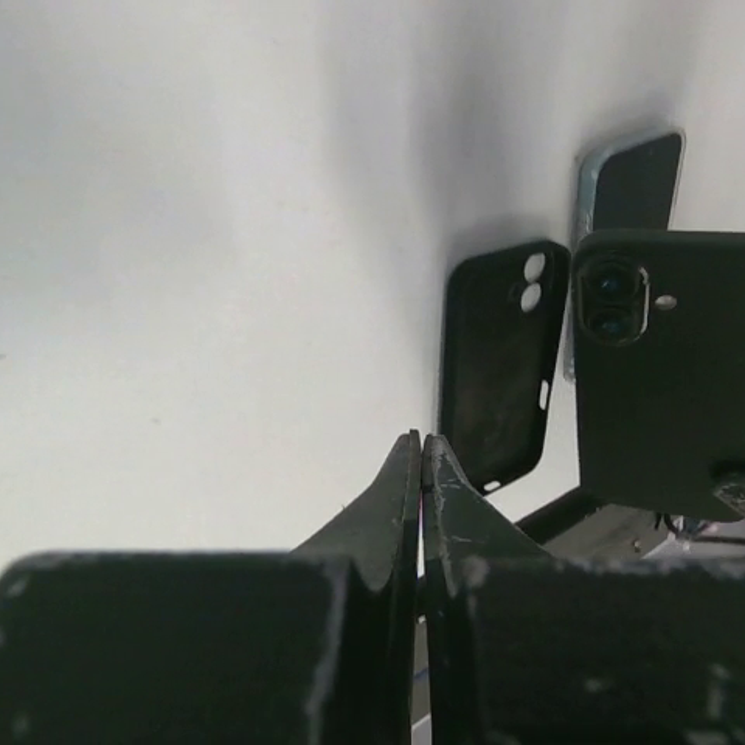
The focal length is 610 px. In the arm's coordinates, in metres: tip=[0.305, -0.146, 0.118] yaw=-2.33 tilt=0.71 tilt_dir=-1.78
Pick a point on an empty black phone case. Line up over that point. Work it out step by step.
Empty black phone case: pixel (503, 365)
Spot straight below the gripper: (246, 304)
Error right in the picture ≈ 0.134 m
Error up in the picture ≈ -0.071 m
Picture right, in the arm's axes = (cos(yaw), sin(yaw)) = (cos(-2.33), sin(-2.33)) = (-0.688, -0.725)
Picture up, in the arm's axes = (-sin(yaw), cos(yaw)) = (0.725, -0.688)
Move = error right × picture right + error up × picture up = 0.134 × (-0.688, -0.725) + (-0.071) × (0.725, -0.688) = (-0.144, -0.048) m
Goal = tip + move = (0.305, -0.146) + (-0.144, -0.048) = (0.161, -0.194) m
Length of the move = √((-0.144)² + (-0.048)²) = 0.152 m
Lined up already (within 0.02 m)? 0.152 ≥ 0.02, so no
